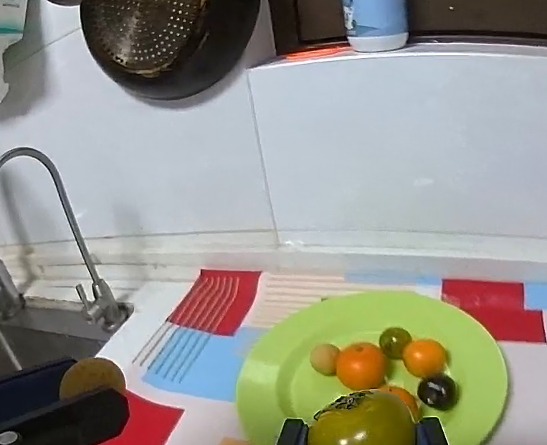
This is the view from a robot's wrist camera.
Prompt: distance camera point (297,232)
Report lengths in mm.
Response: Depth: 497 millimeters.

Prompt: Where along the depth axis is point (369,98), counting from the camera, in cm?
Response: 40 centimeters, roughly.

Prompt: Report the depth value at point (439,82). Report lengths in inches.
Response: Roughly 14 inches from the viewpoint.

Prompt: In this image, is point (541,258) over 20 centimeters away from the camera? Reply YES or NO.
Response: YES

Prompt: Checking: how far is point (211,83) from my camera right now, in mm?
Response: About 446 millimeters.

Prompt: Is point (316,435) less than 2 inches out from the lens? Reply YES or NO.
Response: NO

